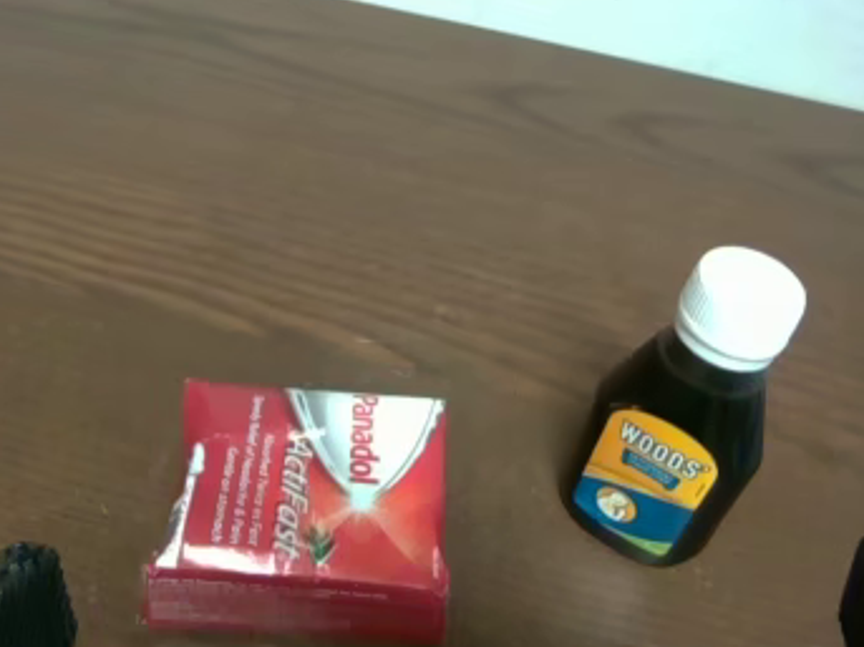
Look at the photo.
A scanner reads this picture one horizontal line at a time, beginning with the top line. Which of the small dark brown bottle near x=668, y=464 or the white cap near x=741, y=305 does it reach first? the white cap
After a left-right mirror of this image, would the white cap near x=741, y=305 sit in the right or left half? left
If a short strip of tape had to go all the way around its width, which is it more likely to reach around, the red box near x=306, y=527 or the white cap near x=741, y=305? the white cap
